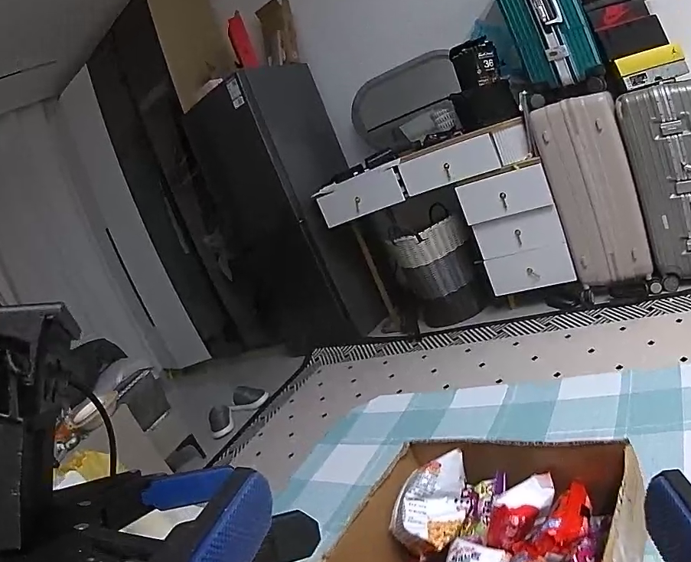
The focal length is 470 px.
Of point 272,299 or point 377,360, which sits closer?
point 377,360

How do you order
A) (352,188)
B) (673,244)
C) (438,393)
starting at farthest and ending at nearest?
(352,188) > (673,244) > (438,393)

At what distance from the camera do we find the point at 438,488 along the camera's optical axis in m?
0.355

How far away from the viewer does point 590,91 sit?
152.2 cm

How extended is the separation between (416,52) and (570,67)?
0.926 metres

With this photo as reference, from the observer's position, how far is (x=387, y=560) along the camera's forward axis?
13.80 inches

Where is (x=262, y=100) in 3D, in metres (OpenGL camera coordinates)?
(-0.460, 0.925, -2.285)

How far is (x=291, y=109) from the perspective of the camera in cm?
241.4

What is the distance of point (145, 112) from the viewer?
2806 mm

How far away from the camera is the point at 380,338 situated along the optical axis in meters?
2.451

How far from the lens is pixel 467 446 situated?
0.381m

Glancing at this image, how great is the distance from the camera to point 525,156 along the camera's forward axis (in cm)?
172.9

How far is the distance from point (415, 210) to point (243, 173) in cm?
94.2

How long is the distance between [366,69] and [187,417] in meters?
2.244

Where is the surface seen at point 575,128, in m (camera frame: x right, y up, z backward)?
(0.822, 0.604, -1.553)

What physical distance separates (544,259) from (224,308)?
2102mm

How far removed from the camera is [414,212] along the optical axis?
2273mm

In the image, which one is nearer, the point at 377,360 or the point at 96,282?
the point at 377,360

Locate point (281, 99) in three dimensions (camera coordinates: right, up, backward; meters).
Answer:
(-0.375, 0.962, -2.377)

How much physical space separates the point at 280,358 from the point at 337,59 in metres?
1.793

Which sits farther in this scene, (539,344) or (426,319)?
(426,319)

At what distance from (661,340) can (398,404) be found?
1.133m

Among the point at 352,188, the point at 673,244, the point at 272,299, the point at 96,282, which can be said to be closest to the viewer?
the point at 673,244
